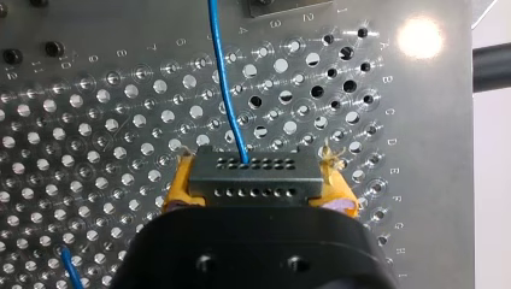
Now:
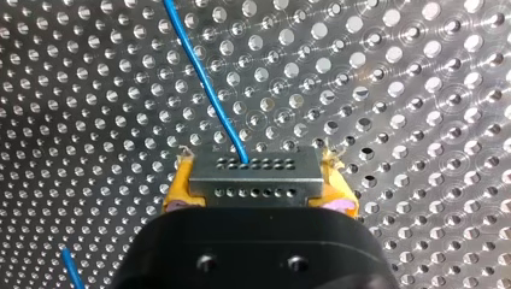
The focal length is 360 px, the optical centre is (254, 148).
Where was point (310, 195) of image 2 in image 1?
moved
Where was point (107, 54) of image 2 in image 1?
out of view
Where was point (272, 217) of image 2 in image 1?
on the gripper
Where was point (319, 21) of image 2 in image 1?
out of view
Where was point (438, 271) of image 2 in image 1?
out of view
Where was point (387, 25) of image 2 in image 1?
[29, 269]
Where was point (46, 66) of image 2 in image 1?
out of view
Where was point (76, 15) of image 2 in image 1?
out of view
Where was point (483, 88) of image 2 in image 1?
out of view
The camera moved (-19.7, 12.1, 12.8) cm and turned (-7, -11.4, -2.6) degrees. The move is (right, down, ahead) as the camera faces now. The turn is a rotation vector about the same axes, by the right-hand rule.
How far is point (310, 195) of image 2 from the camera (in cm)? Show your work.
Match in image 1: it moved, so can't triangulate
Estimated depth: about 11.4 cm
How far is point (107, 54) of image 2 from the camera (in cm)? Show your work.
Match in image 1: out of view, so can't triangulate
Estimated depth: about 26.4 cm
